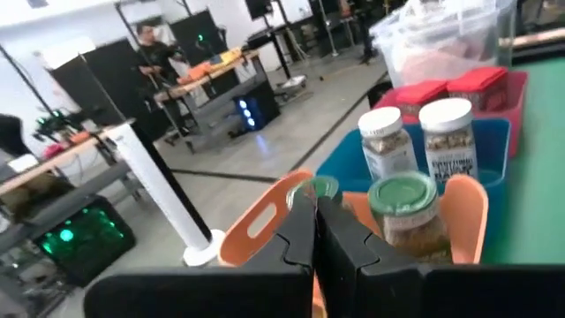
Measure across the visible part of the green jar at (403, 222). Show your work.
Physical size ≈ 3.7 cm
Edges: (380, 228), (439, 214)
Size in pixels = √((439 - 380)² + (228 - 214)²) = 61 px
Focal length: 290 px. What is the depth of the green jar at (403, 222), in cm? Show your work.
Distance = focal length · physical size / size in pixels = 290 · 3.7 / 61 = 17.6 cm
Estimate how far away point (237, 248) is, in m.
0.284
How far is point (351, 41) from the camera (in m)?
5.380
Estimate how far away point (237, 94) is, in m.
3.722
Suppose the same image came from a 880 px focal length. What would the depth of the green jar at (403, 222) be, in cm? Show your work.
Distance = focal length · physical size / size in pixels = 880 · 3.7 / 61 = 53.4 cm
